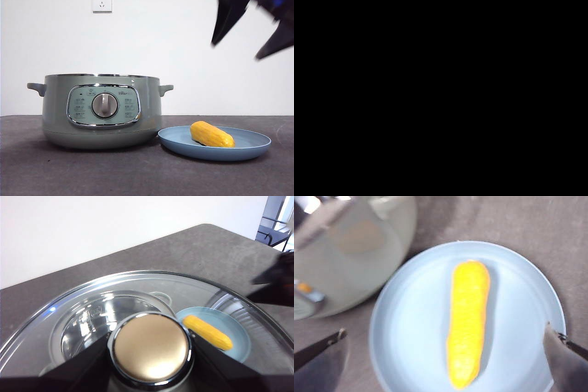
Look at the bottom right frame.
For the fingertips to be even with the corn near [468, 322], the arm must advance 12.6cm.
The sideways correction needed to align the end effector with the corn near [468, 322] is 1.9cm right.
